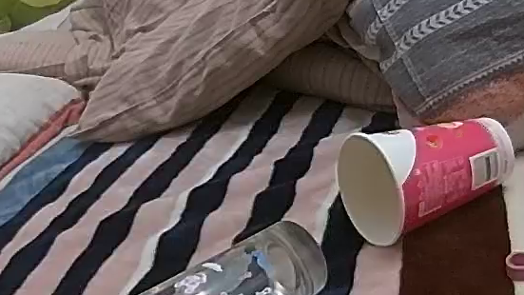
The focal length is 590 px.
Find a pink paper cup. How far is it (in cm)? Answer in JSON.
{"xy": [397, 179], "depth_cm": 36.3}
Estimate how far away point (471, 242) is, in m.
0.376
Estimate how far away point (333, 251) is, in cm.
42.0
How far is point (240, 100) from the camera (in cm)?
76.2
